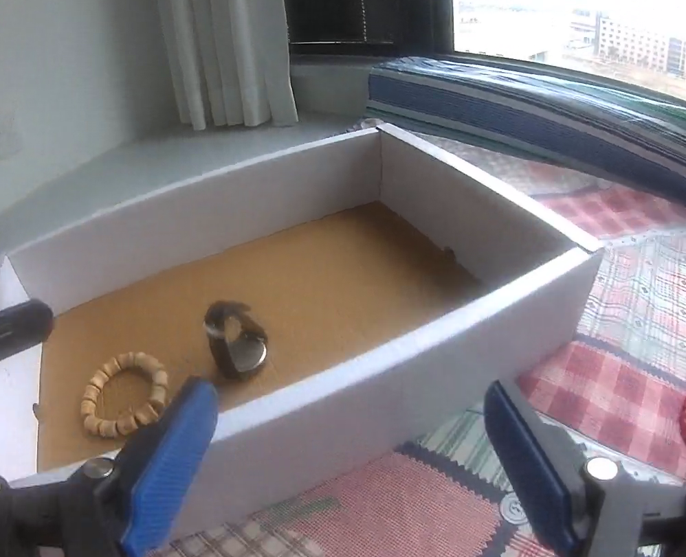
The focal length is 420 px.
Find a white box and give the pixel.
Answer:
(467, 163)

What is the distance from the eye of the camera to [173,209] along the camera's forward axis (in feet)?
1.372

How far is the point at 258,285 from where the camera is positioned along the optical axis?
422 mm

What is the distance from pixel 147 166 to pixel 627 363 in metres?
0.825

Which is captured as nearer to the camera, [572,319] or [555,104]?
[572,319]

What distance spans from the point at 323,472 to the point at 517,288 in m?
0.166

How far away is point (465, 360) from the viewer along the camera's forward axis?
0.244 m

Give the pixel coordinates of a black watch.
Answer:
(236,348)

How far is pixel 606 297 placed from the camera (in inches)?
14.22

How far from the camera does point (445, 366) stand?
23.7 cm

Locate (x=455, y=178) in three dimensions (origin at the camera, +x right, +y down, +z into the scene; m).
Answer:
(0.106, -0.094, 0.384)

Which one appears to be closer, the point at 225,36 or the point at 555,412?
the point at 555,412

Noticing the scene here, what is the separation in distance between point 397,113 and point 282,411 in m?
0.664

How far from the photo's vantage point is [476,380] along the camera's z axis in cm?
26.9

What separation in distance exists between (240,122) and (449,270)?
65.1cm

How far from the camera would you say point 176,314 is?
396 millimetres

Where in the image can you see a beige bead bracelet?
[124, 393]

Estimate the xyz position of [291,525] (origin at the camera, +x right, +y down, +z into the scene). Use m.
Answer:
(-0.033, 0.155, 0.233)

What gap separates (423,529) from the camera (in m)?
0.225

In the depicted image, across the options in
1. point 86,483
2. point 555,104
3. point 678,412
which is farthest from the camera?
point 555,104
